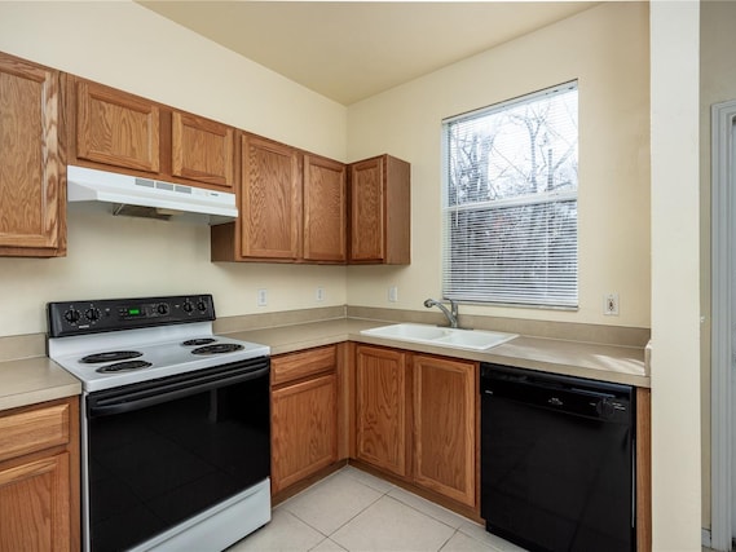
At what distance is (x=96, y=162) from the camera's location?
171cm

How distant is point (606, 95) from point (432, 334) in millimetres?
1731

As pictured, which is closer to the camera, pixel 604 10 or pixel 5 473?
pixel 5 473

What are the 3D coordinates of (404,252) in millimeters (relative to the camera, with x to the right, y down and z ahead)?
(271, -174, 2850)

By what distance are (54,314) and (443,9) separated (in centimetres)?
250

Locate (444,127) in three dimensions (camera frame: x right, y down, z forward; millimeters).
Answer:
(551, -1073, 2747)

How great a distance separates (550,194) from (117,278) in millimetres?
2481

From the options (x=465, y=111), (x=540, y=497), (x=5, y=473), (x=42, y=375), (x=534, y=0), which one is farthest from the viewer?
(x=465, y=111)

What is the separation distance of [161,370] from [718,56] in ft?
9.32

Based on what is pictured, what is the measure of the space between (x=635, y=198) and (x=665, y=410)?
3.59ft

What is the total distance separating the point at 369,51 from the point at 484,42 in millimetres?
737

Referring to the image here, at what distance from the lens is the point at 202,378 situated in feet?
5.52

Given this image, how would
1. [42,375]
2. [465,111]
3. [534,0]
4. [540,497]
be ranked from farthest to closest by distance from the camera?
[465,111], [534,0], [540,497], [42,375]

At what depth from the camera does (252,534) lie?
6.30ft

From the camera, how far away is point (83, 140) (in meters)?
1.66

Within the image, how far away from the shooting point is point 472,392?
6.37 feet

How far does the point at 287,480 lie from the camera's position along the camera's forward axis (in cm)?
214

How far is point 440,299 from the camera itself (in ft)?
8.94

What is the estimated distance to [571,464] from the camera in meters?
1.63

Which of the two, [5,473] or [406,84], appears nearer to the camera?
[5,473]

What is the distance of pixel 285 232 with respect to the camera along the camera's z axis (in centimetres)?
249

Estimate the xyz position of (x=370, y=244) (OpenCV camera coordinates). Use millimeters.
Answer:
(19, -227, 2781)
